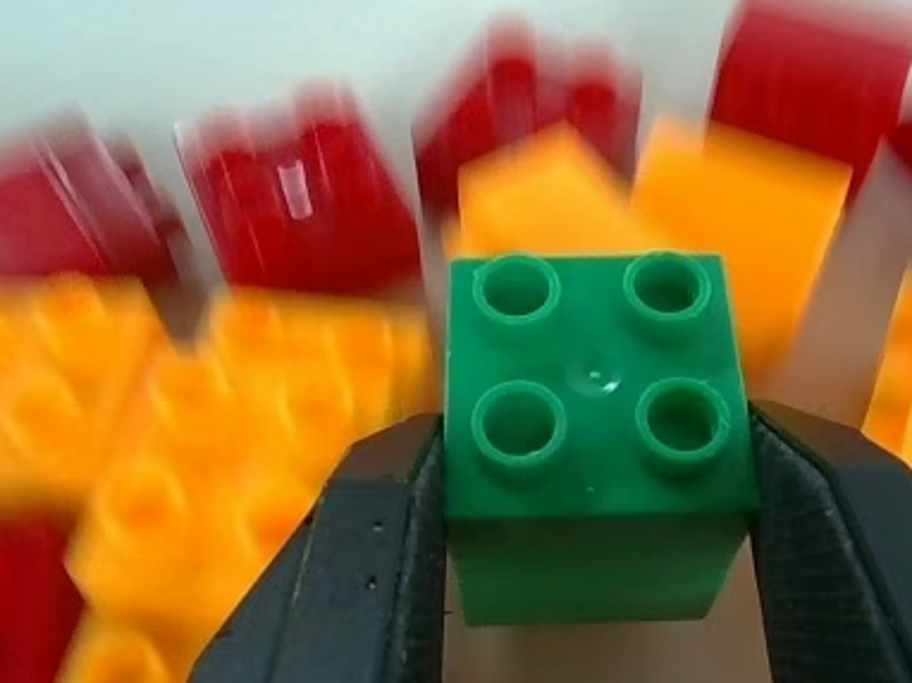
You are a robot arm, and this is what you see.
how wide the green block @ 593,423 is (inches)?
My estimate is 1.1 in.
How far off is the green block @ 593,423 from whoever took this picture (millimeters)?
Depth: 91 mm.
